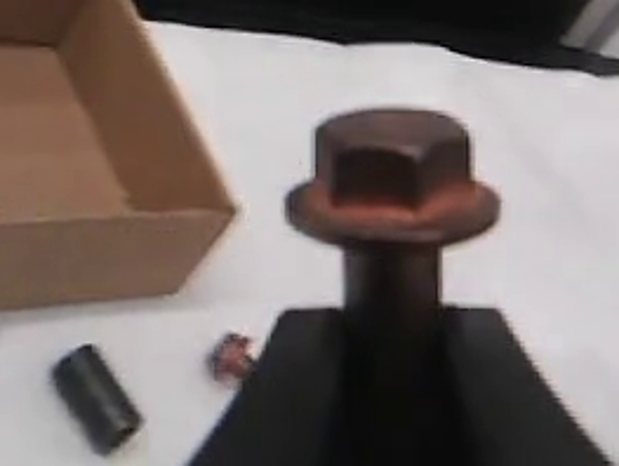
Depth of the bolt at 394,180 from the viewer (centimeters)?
Somewhere near 9.8 cm.
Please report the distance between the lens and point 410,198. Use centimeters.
The camera is 9.8 cm from point 410,198.
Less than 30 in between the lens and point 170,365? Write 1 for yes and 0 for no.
1
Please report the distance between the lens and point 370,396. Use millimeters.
106 mm, roughly.
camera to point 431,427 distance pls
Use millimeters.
About 107 mm.
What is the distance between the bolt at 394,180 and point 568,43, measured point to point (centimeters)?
roughly 90.5 cm
